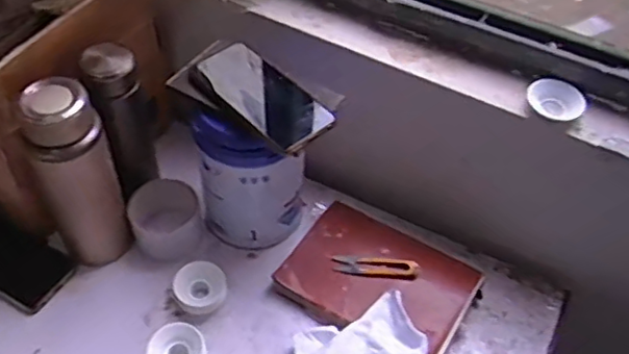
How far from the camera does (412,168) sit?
0.768 m

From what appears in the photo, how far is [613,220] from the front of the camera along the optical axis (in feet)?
2.270

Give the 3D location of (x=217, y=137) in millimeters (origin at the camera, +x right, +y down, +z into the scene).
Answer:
(-101, -41, 687)

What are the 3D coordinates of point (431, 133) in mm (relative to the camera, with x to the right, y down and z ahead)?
(129, -48, 729)

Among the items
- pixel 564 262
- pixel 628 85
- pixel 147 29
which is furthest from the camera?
pixel 147 29

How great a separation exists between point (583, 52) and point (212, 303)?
0.481m

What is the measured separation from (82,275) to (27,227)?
0.317 feet

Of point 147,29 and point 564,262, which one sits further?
point 147,29

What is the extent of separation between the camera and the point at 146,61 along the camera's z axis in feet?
2.873

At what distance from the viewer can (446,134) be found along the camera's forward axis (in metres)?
0.724

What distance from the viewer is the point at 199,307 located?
737 millimetres

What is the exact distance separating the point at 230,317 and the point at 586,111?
0.433 m

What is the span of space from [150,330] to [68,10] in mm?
356

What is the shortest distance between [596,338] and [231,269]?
1.517 feet

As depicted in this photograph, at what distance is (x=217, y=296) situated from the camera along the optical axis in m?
0.750

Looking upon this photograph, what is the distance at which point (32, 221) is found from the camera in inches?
30.84

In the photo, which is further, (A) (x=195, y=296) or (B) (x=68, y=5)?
(A) (x=195, y=296)

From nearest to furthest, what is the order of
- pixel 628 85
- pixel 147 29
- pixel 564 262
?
pixel 628 85
pixel 564 262
pixel 147 29

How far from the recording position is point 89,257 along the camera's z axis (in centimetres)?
76.3

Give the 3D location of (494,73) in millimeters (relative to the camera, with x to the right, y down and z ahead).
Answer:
(190, -109, 699)

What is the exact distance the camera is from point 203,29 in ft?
2.674

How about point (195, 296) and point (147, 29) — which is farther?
point (147, 29)

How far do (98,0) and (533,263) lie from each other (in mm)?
573
